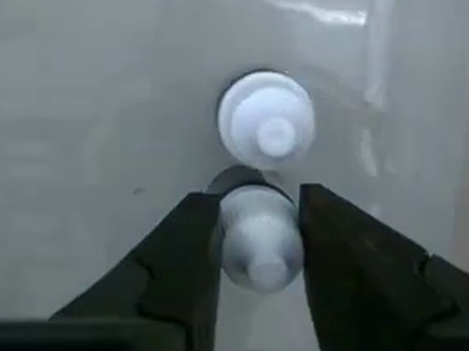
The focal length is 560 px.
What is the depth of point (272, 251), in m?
0.09
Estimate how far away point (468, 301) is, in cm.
6.3
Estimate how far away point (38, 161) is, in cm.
12.6
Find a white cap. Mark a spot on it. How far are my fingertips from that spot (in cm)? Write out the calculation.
Where the fingertips would meet: at (260, 205), depth ≈ 10.9 cm
White cap: at (262, 242), depth ≈ 8.6 cm
Ahead = object depth - fingertip depth = 8.6 - 10.9 = -2.3 cm
Right of the fingertips ≈ -0.2 cm
Down from the fingertips ≈ 0.2 cm
Distance = √(ahead² + right² + down²) = √((-2.3)² + (-0.2)² + 0.2²) = 2.3 cm
